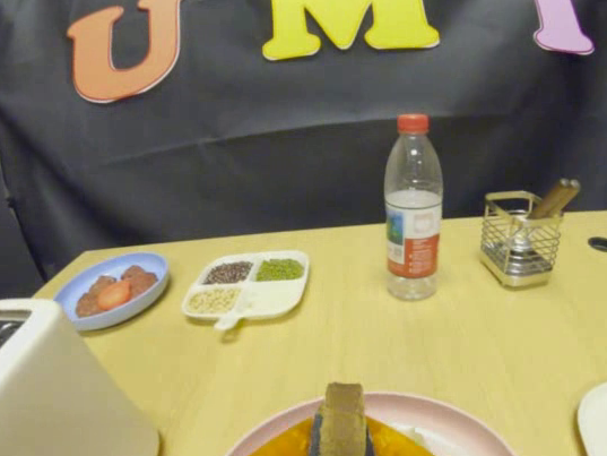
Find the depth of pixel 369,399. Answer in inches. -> ~9.3 inches
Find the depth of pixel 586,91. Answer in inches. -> ~23.1 inches
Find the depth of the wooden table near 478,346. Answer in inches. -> ~12.1 inches
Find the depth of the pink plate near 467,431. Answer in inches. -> ~7.6 inches
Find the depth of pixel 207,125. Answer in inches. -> ~27.8 inches
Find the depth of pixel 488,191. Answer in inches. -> ~28.5 inches
